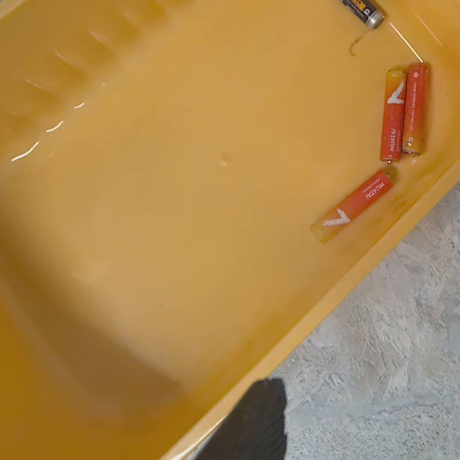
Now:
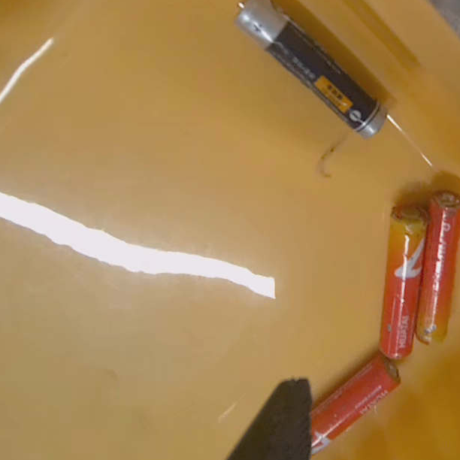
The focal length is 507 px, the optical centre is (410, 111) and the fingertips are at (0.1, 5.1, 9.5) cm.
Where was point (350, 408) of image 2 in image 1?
[362, 197]
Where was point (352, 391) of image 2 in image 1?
[364, 186]
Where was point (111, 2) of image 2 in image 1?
out of view
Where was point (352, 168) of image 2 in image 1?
[367, 51]
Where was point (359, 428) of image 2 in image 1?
[367, 215]
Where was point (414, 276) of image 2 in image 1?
[399, 104]
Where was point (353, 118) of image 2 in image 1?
[365, 13]
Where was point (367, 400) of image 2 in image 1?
[373, 192]
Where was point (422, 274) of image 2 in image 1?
[404, 105]
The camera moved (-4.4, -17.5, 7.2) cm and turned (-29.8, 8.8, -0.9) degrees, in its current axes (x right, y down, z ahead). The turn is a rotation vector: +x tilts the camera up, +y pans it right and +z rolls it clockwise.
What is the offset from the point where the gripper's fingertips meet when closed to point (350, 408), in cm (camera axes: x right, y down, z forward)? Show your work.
Match in image 1: (362, 197)
Lens distortion: small
Without the rotation = (362, 197) rotated by (29.8, -8.8, 0.9) degrees = (276, -79)
Disparity in y = -79 - 408 = -487 px
Pixels from centre = -79 - 111 = -190 px
Depth = (focal length · move down - pixels from centre · move ahead) / disparity = (507 · (-17.5) - (-190) · 7.2) / (-487) = (-8872.5 - (-1368)) / (-487) = -7504.5 / (-487) = 15.4 cm
Right of the camera ≈ -1.8 cm
Down from the camera ≈ 8.4 cm
Offset = (right, down, depth) - fingertips = (-1.8, 8.4, 15.4) - (0.1, 5.1, 9.5) = (-1.9, 3.3, 5.9) cm
Between the fingers? no
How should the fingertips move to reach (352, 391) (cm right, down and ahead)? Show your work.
Match in image 1: (364, 186)
Lens distortion: small
Without the rotation = (364, 186) rotated by (29.8, -8.8, 0.9) degrees = (277, -91)
Disparity in y = -91 - 391 = -482 px
Pixels from centre = -91 - 111 = -202 px
Depth = (focal length · move down - pixels from centre · move ahead) / disparity = (507 · (-17.5) - (-202) · 7.2) / (-482) = (-8872.5 - (-1454.4)) / (-482) = -7418.1 / (-482) = 15.4 cm
Right of the camera ≈ -1.7 cm
Down from the camera ≈ 7.9 cm
Offset = (right, down, depth) - fingertips = (-1.7, 7.9, 15.4) - (0.1, 5.1, 9.5) = (-1.8, 2.8, 5.9) cm
Between the fingers? no
